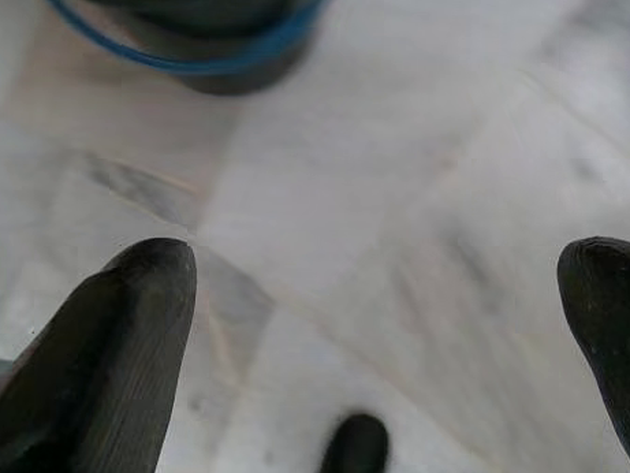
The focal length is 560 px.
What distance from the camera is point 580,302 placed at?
97 mm

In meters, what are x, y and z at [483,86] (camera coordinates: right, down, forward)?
(0.194, -0.174, 0.635)

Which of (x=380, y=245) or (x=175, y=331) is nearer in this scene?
(x=175, y=331)

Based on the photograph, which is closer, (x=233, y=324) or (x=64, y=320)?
(x=64, y=320)

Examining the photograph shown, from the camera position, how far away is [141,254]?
3.36 inches

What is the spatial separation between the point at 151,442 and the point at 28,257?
0.671m

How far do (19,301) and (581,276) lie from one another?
69.7 cm

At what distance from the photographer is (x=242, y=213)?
2.085 ft

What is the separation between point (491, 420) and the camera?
61.8 centimetres

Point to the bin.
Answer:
(189, 33)

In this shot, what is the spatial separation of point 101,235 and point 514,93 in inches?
20.27

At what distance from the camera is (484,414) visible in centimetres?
61.9

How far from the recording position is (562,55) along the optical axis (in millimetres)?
638

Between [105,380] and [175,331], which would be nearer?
[105,380]

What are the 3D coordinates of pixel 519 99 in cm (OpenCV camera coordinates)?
(23.6, -15.9, 63.5)

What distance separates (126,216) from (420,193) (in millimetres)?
348

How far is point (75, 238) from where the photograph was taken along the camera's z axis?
65.7cm

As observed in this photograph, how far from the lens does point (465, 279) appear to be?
2.055 ft
